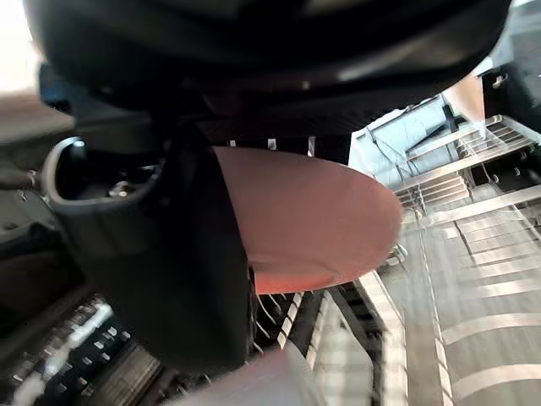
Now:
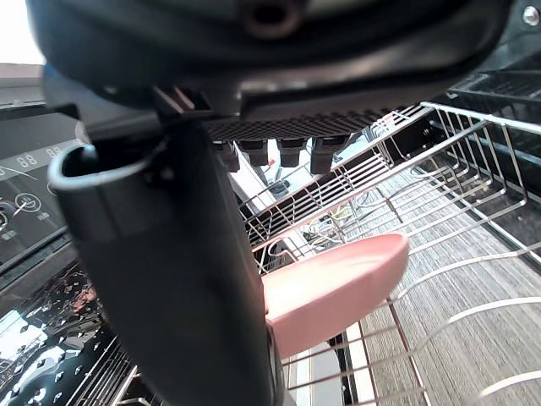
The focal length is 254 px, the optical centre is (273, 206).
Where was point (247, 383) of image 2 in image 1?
on the gripper
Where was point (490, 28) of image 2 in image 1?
on the gripper
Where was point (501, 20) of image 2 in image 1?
on the gripper
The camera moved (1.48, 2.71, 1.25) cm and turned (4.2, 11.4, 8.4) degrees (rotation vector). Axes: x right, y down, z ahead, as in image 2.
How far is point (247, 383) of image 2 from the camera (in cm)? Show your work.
Same point in image 1: it moves with the camera, so can't triangulate
Depth by eye ≈ 6.9 cm
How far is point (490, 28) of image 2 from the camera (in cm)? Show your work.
Same point in image 1: it moves with the camera, so can't triangulate
Depth by eye ≈ 4.2 cm
